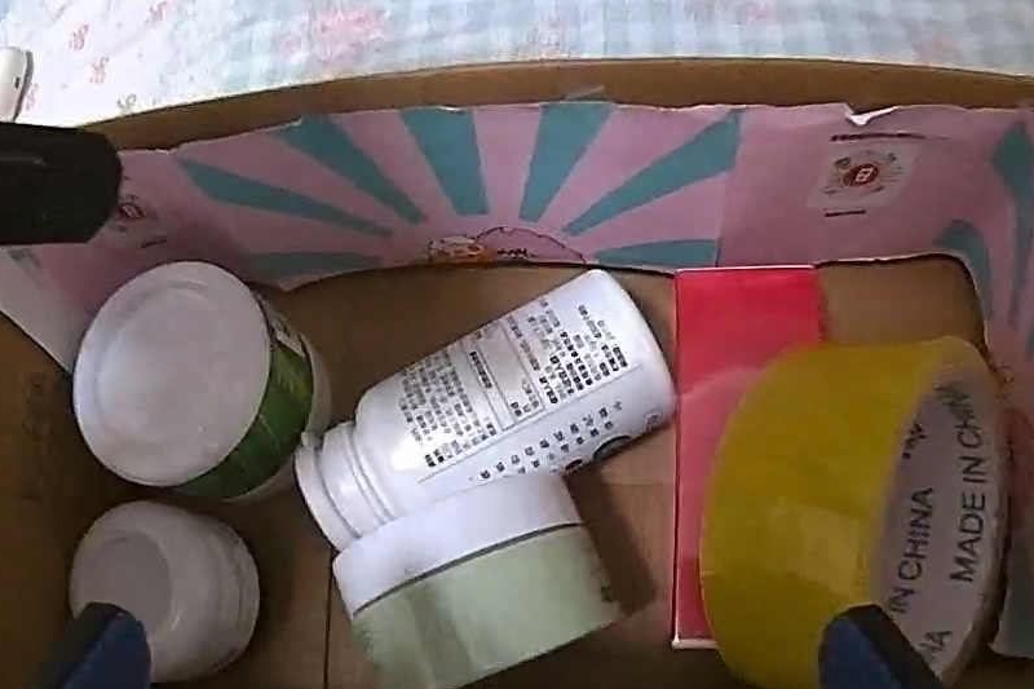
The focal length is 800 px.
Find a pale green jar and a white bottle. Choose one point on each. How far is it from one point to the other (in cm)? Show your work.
Pale green jar: at (478, 604), depth ≈ 19.8 cm
White bottle: at (491, 403), depth ≈ 21.3 cm
Offset across the image ≈ 5.1 cm
Depth offset = 21.3 - 19.8 = 1.5 cm
Total distance = √(offset across the image² + depth offset²) = √(5.1² + 1.5²) = 5.3 cm
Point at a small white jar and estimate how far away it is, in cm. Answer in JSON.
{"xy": [168, 584], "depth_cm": 21.2}
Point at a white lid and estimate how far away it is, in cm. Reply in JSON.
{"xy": [188, 378], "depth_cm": 21.5}
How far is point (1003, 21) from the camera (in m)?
0.26
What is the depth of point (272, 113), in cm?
19.2
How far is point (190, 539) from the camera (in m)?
0.22
